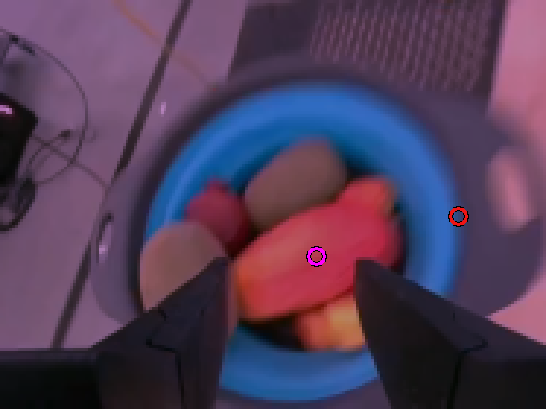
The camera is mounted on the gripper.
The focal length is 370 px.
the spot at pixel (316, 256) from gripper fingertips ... 3.5 inches.
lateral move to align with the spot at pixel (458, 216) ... 3.2 inches to the right.
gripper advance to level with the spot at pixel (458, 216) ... 2.3 inches.
